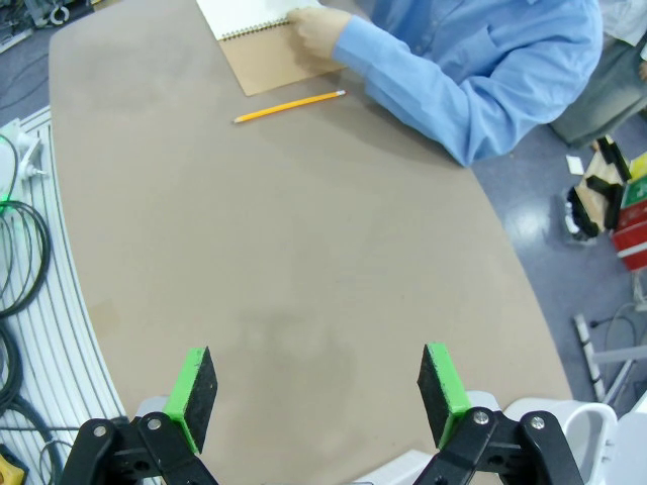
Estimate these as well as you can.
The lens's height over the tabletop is 17.8 in.
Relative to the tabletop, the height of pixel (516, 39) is 6.2 in.
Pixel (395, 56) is 4.1 in above the tabletop.
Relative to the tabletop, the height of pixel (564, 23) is 9.0 in.
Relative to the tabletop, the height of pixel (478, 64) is 3.3 in.
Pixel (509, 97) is 4.8 in above the tabletop.
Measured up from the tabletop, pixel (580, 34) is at 9.1 in.
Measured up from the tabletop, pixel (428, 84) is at 3.6 in.
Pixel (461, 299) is 0.0 in above the tabletop.
